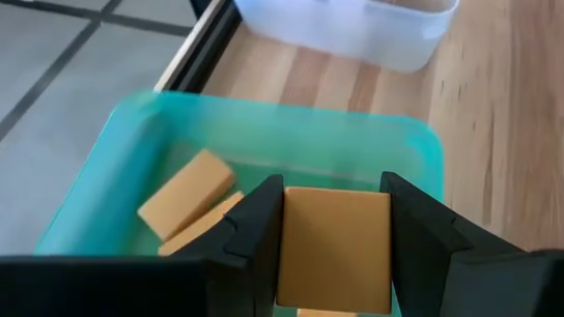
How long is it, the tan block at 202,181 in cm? 6cm.
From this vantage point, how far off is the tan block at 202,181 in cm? 22cm.
